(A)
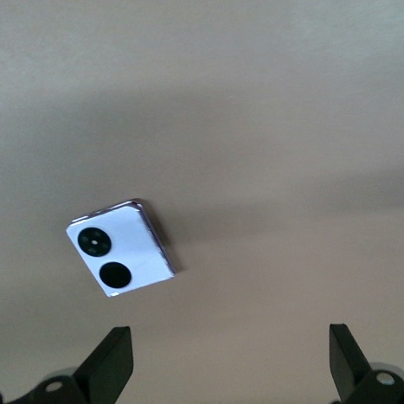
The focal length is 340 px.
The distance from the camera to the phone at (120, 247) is 30.8 cm.
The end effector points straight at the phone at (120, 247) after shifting 11.0 cm left and 0.7 cm up.
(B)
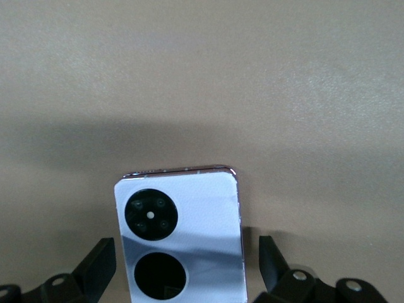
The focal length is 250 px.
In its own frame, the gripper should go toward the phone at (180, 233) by 0.3 cm left and 1.7 cm up.
